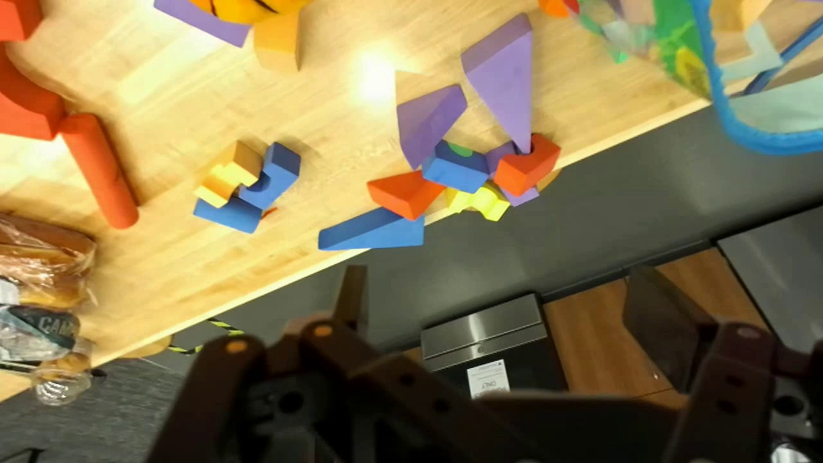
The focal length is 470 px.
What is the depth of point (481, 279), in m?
2.56
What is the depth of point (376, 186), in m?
0.61
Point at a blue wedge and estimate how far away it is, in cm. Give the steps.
Location: (372, 230)
Edge pixels: (370, 211), (372, 248)
Span in the image = √((372 − 370)² + (248 − 211)²) = 37 px
Actual span ≈ 5.1 cm
Depth = focal length × actual span / span in the image = 470 × 5.1 / 37 = 64.8 cm
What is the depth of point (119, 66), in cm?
46.7
